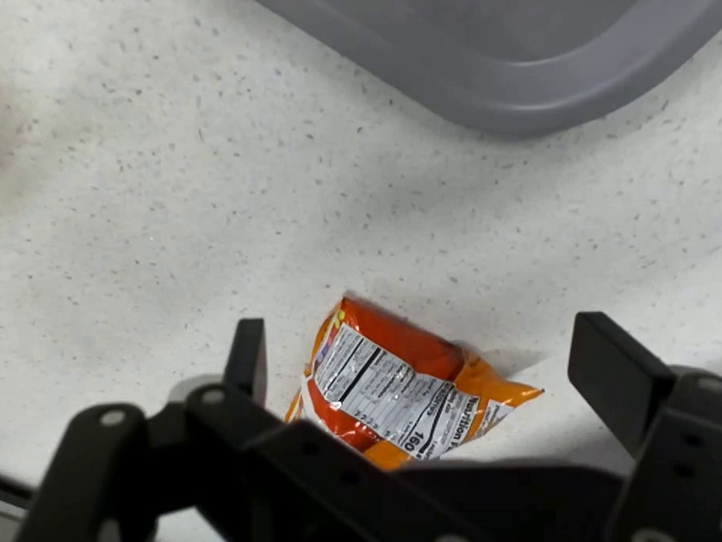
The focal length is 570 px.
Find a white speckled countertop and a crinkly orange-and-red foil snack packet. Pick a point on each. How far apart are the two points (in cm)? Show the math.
White speckled countertop: at (136, 232), depth ≈ 27.4 cm
Crinkly orange-and-red foil snack packet: at (392, 389), depth ≈ 28.6 cm
Difference in the image plane ≈ 14.8 cm
Depth difference = 28.6 - 27.4 = 1.2 cm
Straight-line distance = √(difference in the image plane² + depth difference²) = √(14.8² + 1.2²) = 14.8 cm
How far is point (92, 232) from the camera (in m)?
0.276
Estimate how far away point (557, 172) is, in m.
0.234
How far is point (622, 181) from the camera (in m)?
0.235
